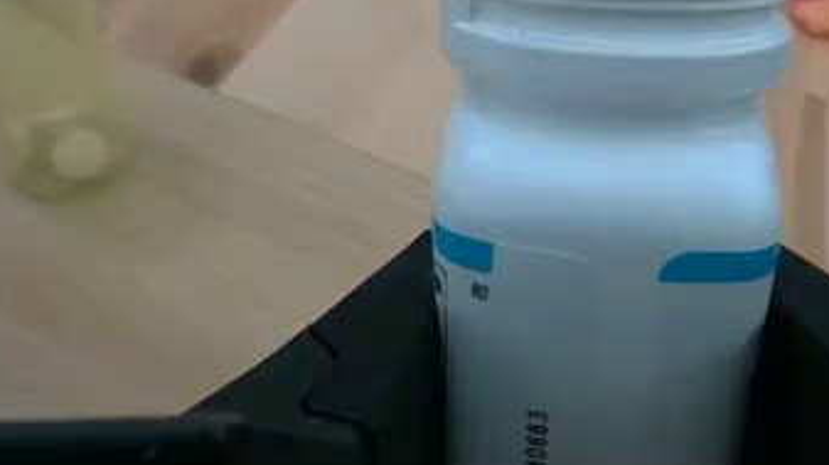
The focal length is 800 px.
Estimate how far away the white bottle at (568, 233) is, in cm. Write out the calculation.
Actual size ≈ 3.3 cm
Edge pixels: (437, 229), (779, 241)
Size in pixels = √((779 - 437)² + (241 - 229)²) = 342 px
Distance = focal length · actual size / size in pixels = 800 · 3.3 / 342 = 7.7 cm
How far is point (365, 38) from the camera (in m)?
0.27
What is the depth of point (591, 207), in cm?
7.2
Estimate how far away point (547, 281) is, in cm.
7.4
